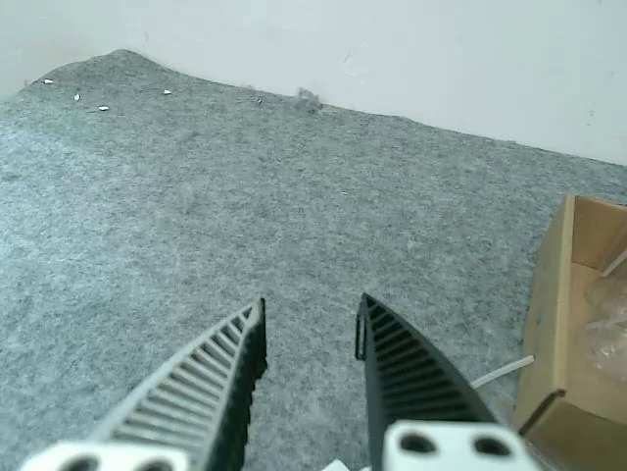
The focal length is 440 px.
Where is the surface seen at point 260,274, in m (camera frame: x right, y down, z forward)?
(-0.030, 0.020, 0.257)

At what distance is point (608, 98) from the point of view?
1.296 ft

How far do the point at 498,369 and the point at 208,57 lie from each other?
0.430 metres

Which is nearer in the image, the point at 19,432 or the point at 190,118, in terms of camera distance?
the point at 19,432

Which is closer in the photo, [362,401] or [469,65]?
[362,401]

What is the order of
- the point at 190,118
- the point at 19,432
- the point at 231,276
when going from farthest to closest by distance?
the point at 190,118, the point at 231,276, the point at 19,432

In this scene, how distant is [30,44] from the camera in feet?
1.720

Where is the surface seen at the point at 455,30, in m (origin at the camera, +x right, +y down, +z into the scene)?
(0.134, -0.195, 0.414)

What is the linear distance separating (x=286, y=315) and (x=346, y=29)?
0.338m

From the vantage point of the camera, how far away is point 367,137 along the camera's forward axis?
0.346 meters

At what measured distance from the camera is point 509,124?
43.8 cm

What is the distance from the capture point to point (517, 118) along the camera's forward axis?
16.98 inches

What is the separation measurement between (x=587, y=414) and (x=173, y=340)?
0.184 m

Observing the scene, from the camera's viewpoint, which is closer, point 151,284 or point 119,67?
point 151,284

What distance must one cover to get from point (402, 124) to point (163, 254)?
0.214 m

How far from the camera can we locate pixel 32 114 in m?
0.364

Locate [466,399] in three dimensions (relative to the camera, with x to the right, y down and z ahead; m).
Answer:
(0.028, 0.028, 0.080)

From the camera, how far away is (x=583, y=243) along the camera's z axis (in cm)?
26.2

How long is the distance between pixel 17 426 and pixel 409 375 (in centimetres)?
19.7

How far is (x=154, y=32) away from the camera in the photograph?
47.8 centimetres

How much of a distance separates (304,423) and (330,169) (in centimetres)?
18.0

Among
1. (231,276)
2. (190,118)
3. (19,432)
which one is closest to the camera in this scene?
(19,432)

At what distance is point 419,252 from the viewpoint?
269 mm
